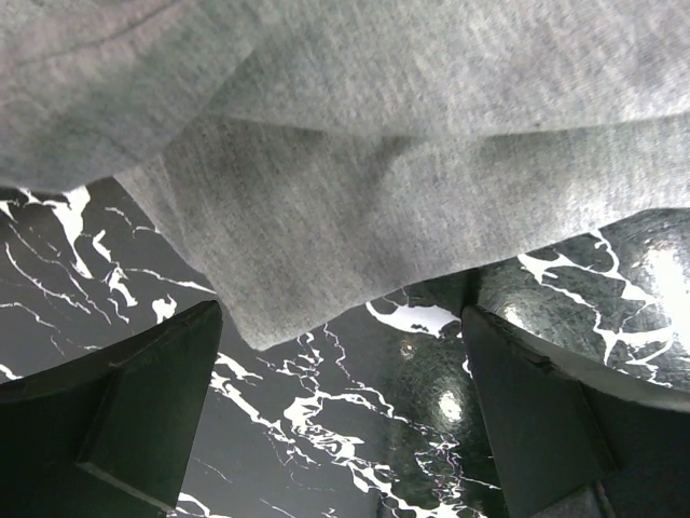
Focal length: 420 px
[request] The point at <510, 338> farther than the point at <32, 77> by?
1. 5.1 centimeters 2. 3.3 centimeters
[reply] 1. 5.1 centimeters
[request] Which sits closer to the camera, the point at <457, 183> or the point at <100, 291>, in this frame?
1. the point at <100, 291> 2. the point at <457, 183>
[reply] 2. the point at <457, 183>
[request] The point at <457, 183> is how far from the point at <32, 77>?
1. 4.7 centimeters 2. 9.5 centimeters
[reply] 2. 9.5 centimeters
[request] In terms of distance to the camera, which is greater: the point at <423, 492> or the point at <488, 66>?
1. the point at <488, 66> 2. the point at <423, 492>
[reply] 2. the point at <423, 492>
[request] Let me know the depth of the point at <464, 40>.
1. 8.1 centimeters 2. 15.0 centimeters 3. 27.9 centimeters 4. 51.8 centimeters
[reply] 1. 8.1 centimeters
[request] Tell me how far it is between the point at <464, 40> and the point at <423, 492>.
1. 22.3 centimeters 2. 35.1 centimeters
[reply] 1. 22.3 centimeters
